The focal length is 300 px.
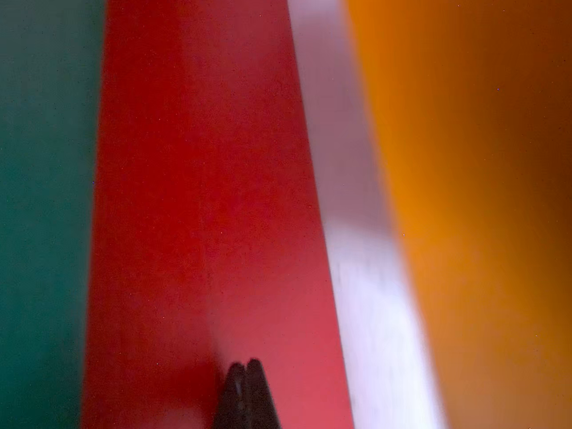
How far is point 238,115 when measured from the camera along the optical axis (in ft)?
0.393

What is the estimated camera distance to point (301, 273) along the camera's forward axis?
0.134 meters

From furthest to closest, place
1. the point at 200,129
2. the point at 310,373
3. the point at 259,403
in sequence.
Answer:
the point at 310,373
the point at 200,129
the point at 259,403

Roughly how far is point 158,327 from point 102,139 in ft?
0.157

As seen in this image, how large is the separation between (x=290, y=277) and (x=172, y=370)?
6.1 centimetres

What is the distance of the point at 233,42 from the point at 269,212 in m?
0.071

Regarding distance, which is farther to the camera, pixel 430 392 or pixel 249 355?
pixel 430 392

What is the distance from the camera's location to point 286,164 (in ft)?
0.464

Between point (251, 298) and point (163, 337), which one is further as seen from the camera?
point (251, 298)

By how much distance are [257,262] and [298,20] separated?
133 mm

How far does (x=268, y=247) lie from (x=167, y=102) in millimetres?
62

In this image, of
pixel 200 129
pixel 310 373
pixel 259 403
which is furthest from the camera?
pixel 310 373

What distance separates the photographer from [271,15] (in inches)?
6.17

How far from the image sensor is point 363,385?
143 mm

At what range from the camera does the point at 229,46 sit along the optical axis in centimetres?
12.3

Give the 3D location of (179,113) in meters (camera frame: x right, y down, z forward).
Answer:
(-0.036, -0.031, 0.094)

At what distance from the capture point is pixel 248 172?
11.8 centimetres

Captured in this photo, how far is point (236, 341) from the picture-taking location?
97 millimetres

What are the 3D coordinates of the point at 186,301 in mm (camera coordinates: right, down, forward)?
(-29, 23, 85)

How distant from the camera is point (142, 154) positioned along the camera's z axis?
8.1 centimetres

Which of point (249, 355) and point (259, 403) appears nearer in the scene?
point (259, 403)

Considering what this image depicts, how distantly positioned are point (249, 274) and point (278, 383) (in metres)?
0.038

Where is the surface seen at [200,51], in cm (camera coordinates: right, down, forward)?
(-3.2, -5.7, 10.7)
